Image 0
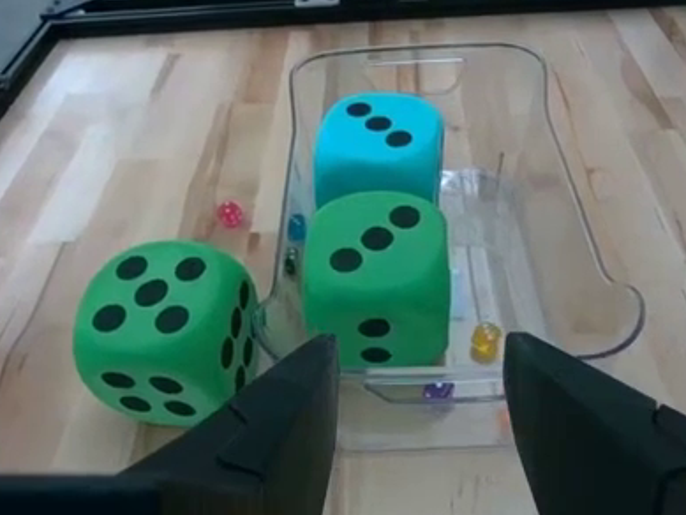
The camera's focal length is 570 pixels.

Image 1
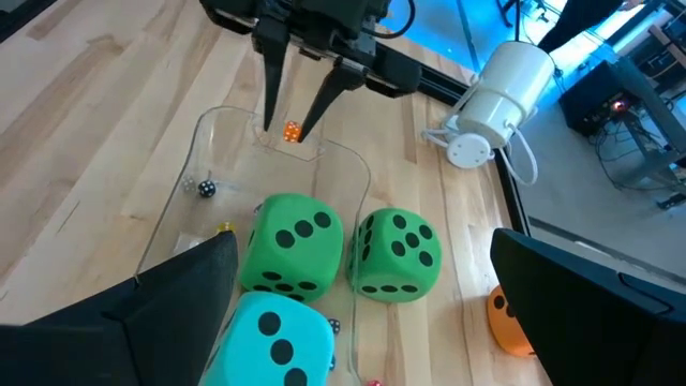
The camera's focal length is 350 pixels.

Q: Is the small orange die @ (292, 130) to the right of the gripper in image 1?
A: no
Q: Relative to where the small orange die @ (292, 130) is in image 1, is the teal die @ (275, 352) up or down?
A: down
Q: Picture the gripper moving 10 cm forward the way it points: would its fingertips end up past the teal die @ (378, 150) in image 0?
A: no
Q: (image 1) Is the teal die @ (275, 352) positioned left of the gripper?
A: yes
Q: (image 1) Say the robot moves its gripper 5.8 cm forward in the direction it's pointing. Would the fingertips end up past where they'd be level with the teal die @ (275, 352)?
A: no
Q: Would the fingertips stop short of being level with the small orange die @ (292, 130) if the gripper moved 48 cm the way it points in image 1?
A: no
